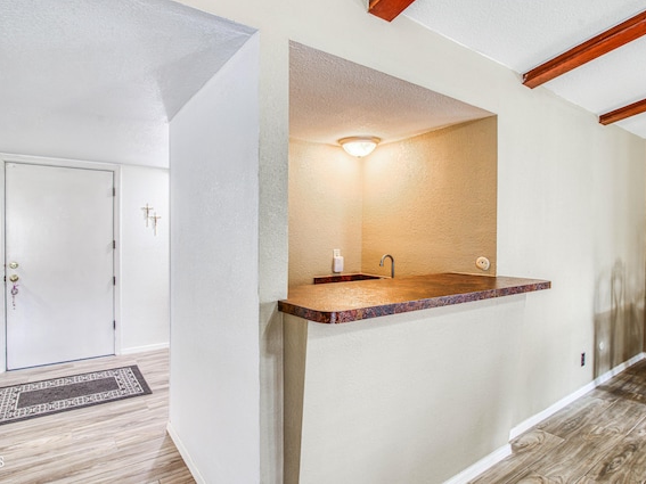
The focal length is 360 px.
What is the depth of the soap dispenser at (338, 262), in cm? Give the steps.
Endpoints: (338, 248), (338, 273)
True size ≈ 20.3 cm
Size in pixels = 273 − 248 = 25 px
Distance = focal length × true size ÷ size in pixels = 360 × 20.3 ÷ 25 = 292.3 cm
